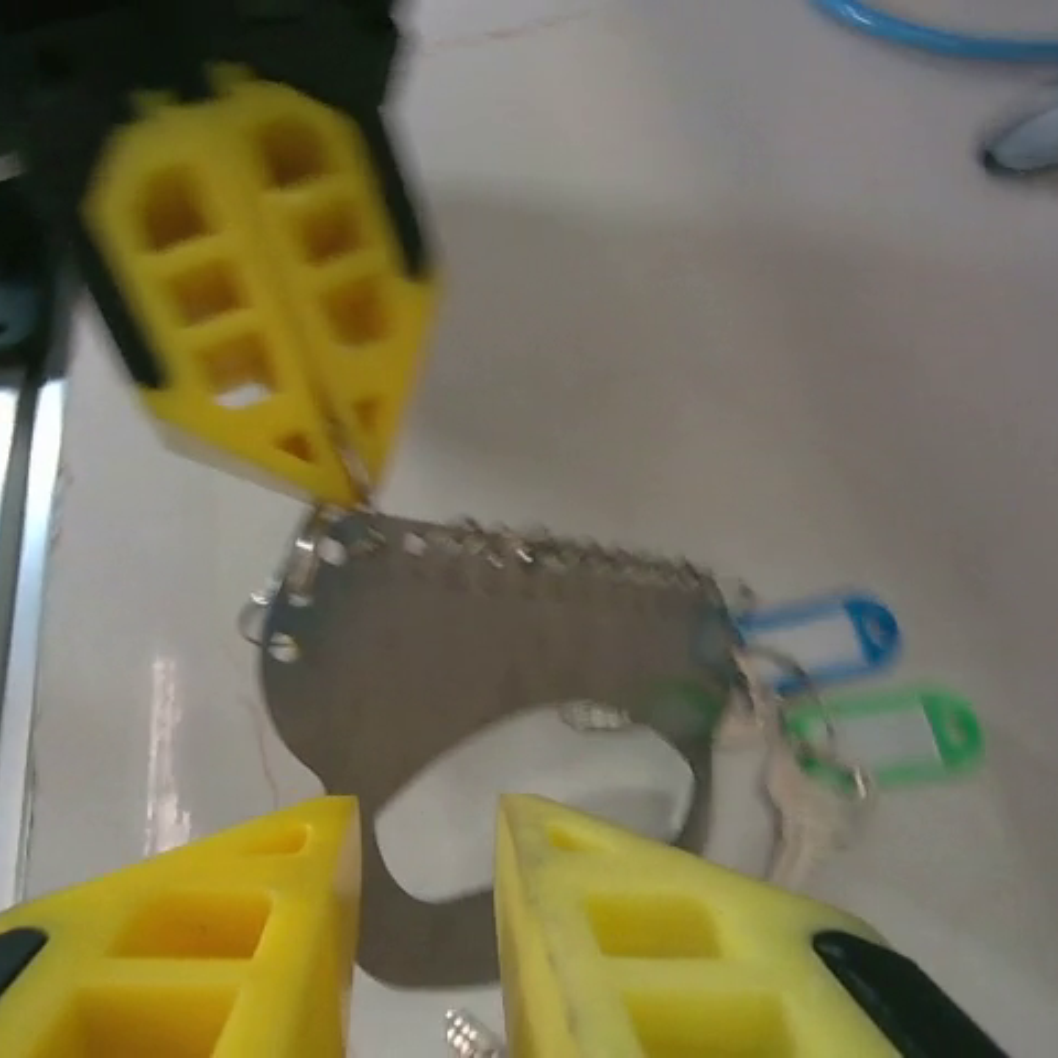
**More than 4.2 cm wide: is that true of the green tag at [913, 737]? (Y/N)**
N

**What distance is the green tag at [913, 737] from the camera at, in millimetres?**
The distance between the lens and the green tag at [913, 737] is 221 mm.

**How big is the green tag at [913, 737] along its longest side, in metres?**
The longest side of the green tag at [913, 737] is approximately 0.04 m.

